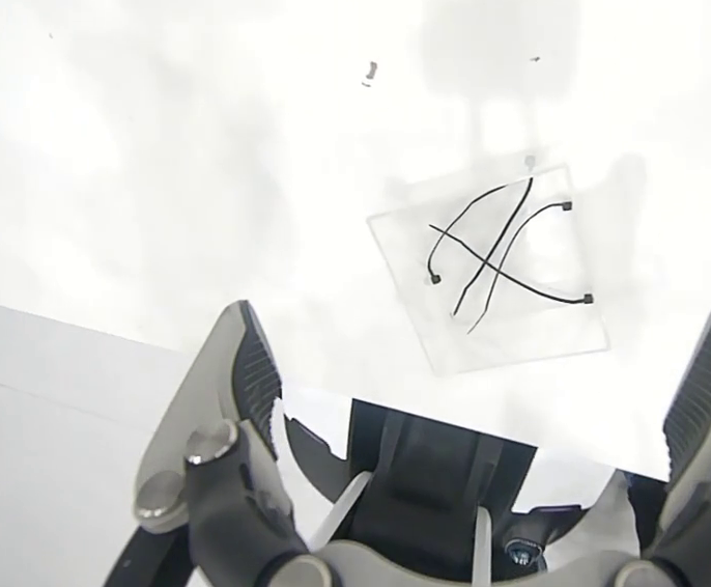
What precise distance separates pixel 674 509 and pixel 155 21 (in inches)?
11.31

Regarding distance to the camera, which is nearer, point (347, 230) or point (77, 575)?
point (347, 230)

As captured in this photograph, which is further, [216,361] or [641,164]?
[641,164]

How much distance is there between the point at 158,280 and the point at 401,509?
0.53 meters

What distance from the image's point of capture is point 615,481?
41.63 inches

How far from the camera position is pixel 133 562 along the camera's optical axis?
0.293ft

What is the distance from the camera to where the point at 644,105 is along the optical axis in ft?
0.57

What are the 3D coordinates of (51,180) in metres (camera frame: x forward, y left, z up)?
(0.330, 0.171, 0.069)

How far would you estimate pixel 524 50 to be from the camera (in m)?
0.18

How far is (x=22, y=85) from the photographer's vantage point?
0.30 meters

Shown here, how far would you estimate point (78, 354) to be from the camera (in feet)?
5.36

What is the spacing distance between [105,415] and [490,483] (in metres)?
1.40

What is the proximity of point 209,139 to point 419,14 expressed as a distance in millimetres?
133

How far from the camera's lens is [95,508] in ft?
6.87

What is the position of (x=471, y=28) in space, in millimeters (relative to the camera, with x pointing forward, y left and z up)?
(190, -51, 116)

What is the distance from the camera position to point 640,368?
23.6 cm

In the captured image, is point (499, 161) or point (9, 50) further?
point (9, 50)
